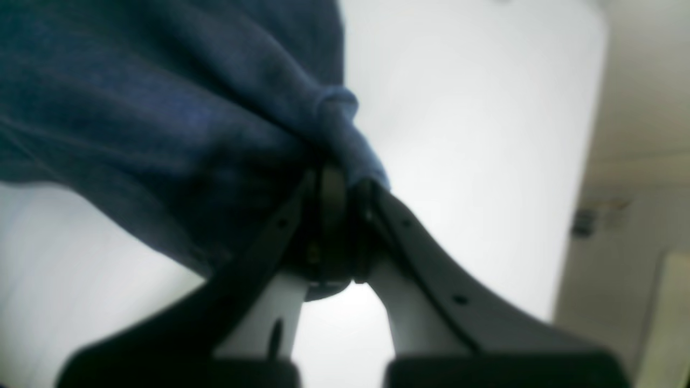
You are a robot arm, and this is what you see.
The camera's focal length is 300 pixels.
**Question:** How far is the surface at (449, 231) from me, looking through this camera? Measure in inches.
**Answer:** Roughly 13.4 inches.

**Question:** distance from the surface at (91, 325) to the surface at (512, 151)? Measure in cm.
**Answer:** Roughly 46.4 centimetres.

